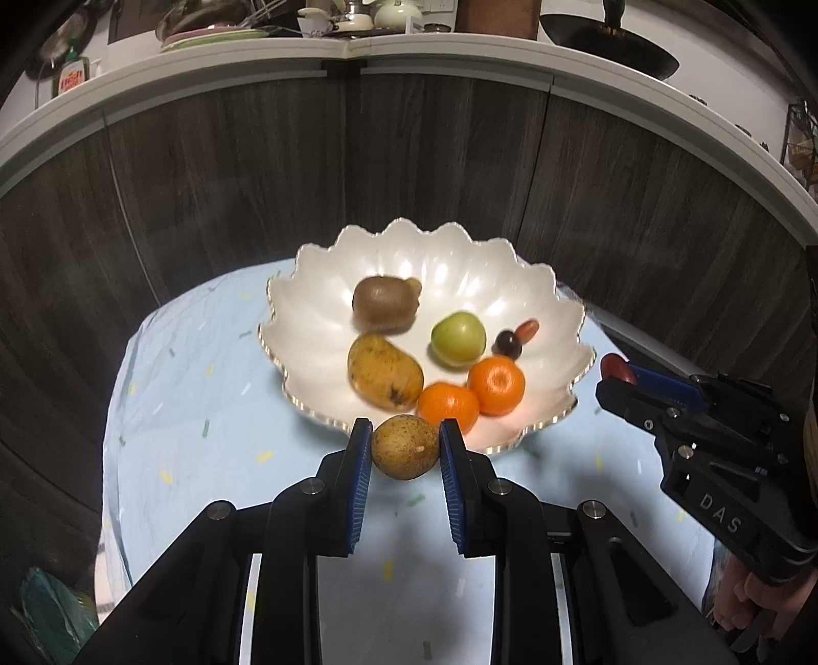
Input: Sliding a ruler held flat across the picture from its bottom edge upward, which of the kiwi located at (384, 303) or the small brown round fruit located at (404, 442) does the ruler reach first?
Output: the small brown round fruit
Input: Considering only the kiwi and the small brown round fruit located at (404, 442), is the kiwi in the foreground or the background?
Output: the background
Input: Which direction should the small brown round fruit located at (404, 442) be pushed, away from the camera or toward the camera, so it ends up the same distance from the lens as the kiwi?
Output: away from the camera
